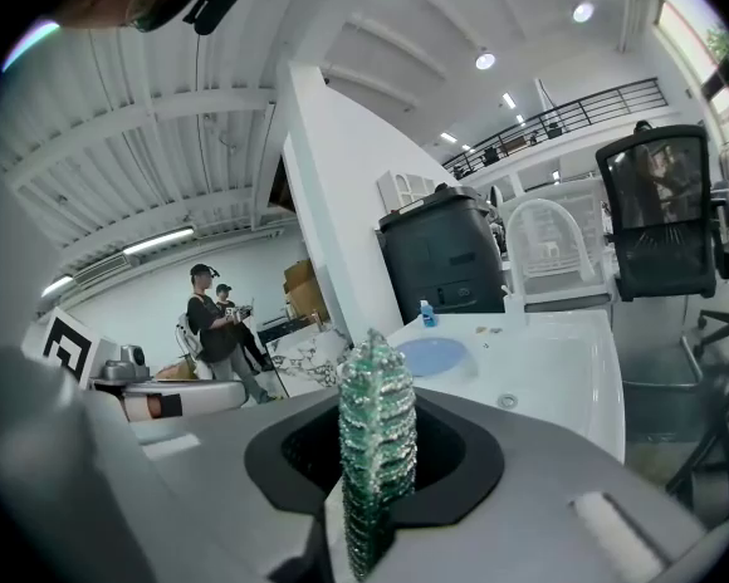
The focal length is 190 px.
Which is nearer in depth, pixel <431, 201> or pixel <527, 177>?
pixel <431, 201>

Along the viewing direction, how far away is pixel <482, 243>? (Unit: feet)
2.5

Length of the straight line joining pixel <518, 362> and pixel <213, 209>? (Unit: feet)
13.3

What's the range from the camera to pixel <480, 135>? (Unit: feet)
12.9

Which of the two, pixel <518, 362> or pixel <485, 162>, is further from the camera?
pixel <485, 162>

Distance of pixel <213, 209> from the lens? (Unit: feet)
8.7

